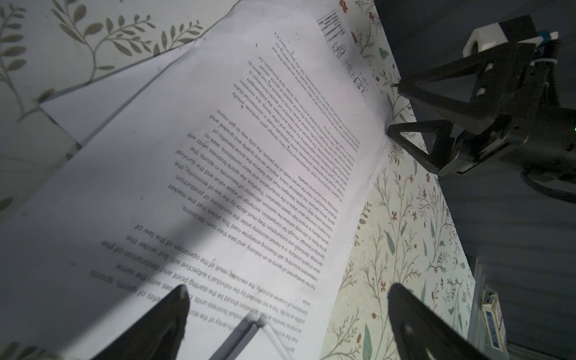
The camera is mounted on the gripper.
the spot at x=238, y=163 camera range ... 15 cm
camera-to-spot at x=176, y=298 distance ... 8 cm
distant one of the spot at x=322, y=97, the spot at x=268, y=271 ... the spot at x=322, y=97
